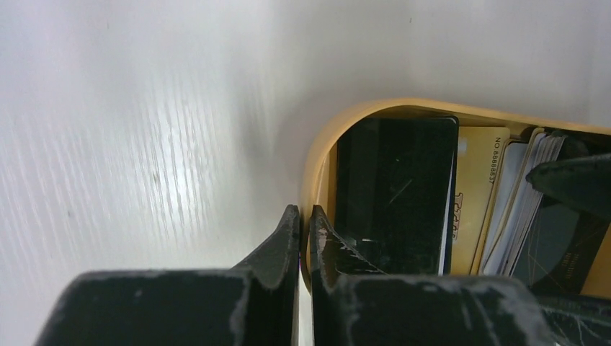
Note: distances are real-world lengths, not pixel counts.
1. How much distance lies between the spot at pixel (456,49) and the spot at pixel (37,176), point to point?
0.21m
2. What is the distance between the spot at pixel (367,277) and the spot at pixel (243,180), measured point to point?
0.13m
3. Distance of the spot at pixel (130,217) relative to the spot at pixel (334,255)?
0.11m
4. Are the camera and the spot at pixel (367,277) separated by more than 0.02m?
Yes
